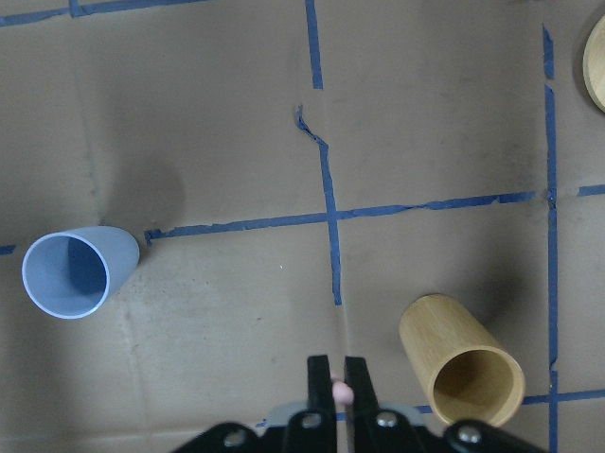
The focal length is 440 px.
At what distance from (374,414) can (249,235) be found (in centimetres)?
37.4

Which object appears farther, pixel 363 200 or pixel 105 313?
pixel 105 313

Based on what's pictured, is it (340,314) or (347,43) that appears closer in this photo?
(347,43)

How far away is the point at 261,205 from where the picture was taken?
0.475 m

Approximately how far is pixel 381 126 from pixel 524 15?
0.580ft

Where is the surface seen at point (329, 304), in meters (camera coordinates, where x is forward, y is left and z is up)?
(0.492, -0.031, -0.087)

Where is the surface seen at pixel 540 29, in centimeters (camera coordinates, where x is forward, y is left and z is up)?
(43.2, -23.8, 19.8)

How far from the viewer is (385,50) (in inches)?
17.37

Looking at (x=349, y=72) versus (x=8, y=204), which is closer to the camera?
(x=349, y=72)

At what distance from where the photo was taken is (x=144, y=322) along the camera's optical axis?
1.655 ft

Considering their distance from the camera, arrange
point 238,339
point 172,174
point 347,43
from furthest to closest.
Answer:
point 238,339, point 172,174, point 347,43

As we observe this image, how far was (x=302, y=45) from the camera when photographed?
1.455ft

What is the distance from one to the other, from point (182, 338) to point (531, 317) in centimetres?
39.6

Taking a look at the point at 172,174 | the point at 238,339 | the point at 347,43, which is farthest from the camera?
the point at 238,339

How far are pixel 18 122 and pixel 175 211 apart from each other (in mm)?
191

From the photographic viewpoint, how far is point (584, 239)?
469mm

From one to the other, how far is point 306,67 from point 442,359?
1.012ft

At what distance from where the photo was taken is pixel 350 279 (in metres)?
0.486

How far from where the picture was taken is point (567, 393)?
502 millimetres

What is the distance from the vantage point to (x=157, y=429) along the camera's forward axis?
52.9 centimetres

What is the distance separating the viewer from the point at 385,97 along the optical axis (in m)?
0.450

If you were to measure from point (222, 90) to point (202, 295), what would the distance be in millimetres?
225

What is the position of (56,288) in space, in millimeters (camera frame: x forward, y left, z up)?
(421, 235, -60)
